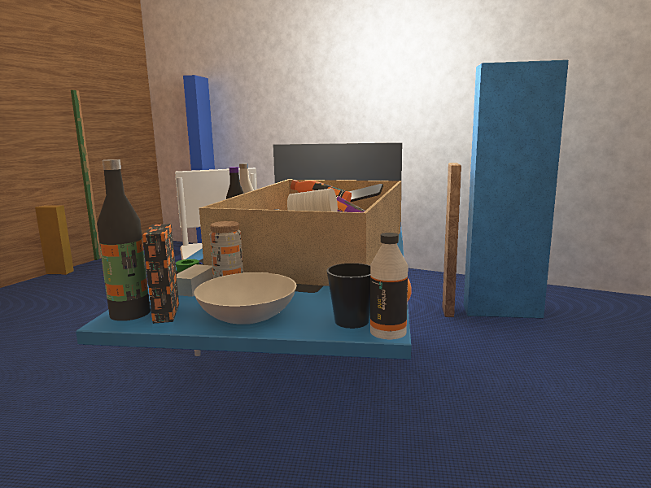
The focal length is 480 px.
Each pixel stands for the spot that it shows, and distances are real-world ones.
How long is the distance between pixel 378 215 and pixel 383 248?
15.41 inches

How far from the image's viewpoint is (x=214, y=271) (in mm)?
1056

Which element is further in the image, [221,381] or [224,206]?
[221,381]

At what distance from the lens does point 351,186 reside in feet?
5.340

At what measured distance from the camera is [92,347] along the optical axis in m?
2.425

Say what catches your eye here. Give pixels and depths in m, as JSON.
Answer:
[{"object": "mug", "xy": [313, 201], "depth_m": 1.206}, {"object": "bowl", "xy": [246, 294], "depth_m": 0.994}, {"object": "bottle", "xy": [122, 250], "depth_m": 0.888}]

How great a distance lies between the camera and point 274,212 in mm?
1083

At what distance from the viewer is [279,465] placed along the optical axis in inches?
61.36

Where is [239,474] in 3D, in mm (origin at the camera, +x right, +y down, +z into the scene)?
(-272, 730, 1522)

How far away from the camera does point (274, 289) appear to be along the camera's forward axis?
3.240 ft

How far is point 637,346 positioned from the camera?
7.608 feet

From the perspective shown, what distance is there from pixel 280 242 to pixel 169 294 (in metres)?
0.292

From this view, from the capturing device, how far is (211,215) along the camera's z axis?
113.0cm

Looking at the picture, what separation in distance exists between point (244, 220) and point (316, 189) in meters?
0.381

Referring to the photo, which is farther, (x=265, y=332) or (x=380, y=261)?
(x=265, y=332)

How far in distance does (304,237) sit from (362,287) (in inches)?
11.00

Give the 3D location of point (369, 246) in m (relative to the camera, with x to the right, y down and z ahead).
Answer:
(0.098, 0.006, 1.078)

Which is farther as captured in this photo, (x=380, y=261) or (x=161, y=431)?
(x=161, y=431)
